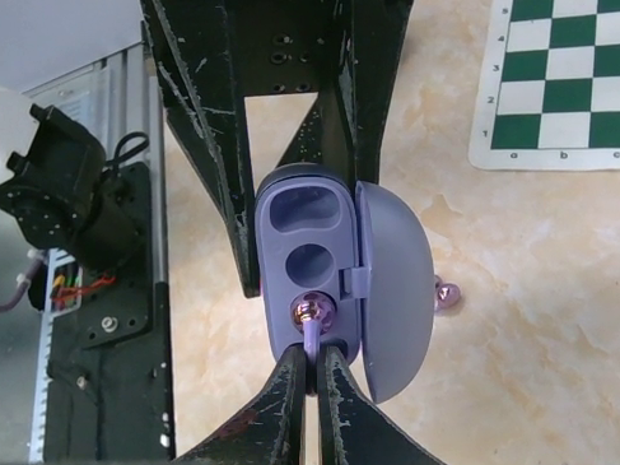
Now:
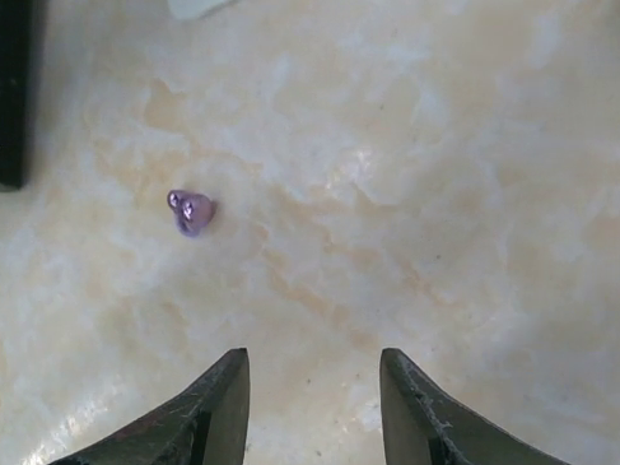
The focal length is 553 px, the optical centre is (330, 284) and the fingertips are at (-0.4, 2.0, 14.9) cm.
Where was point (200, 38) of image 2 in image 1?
[486, 183]
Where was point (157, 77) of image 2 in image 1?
[441, 194]
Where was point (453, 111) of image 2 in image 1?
out of view
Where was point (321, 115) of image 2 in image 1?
[566, 270]
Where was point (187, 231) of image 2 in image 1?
[433, 307]
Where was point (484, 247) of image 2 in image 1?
out of view
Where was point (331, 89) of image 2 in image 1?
[580, 256]
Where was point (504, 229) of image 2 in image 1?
out of view
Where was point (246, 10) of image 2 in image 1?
[529, 181]
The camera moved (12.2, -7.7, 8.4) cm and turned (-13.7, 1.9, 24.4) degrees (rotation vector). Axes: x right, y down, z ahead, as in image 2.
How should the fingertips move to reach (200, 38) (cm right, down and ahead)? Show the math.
In image 1: (486, 183)
Lens distortion: small
Corrected for the turn = (486, 183) rotated by (13.7, -1.9, -24.4) degrees = (391, -16)
Disparity in x = 391 - 200 = 191 px
Pixels from centre = 391 - 330 = 61 px
Depth = (focal length × move right - pixels from centre × move ahead) / disparity = (553 × 12.2 - 61 × 8.4) / 191 = (6746.6 - 512.4) / 191 = 6234.2 / 191 = 32.6 cm
Right of the camera = (x - centre x) × depth / focal length = (200 - 330) × 32.6 / 553 = -7.7 cm
Down from the camera = (y - centre y) × depth / focal length = (38 - 284) × 32.6 / 553 = -14.5 cm
Offset = (right, down, depth) - fingertips = (-7.7, -14.5, 32.6) - (-0.4, 2.0, 14.9) = (-7.3, -16.5, 17.7) cm
Between the fingers? no
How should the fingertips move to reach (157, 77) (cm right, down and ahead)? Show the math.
In image 1: (441, 194)
Lens distortion: small
Corrected for the turn = (441, 194) rotated by (13.7, -1.9, -24.4) degrees = (351, 17)
Disparity in x = 351 - 157 = 194 px
Pixels from centre = 351 - 330 = 21 px
Depth = (focal length × move right - pixels from centre × move ahead) / disparity = (553 × 12.2 - 21 × 8.4) / 194 = (6746.6 - 176.4) / 194 = 6570.2 / 194 = 33.9 cm
Right of the camera = (x - centre x) × depth / focal length = (157 - 330) × 33.9 / 553 = -10.6 cm
Down from the camera = (y - centre y) × depth / focal length = (77 - 284) × 33.9 / 553 = -12.7 cm
Offset = (right, down, depth) - fingertips = (-10.6, -12.7, 33.9) - (-0.4, 2.0, 14.9) = (-10.2, -14.7, 19.0) cm
Between the fingers? no
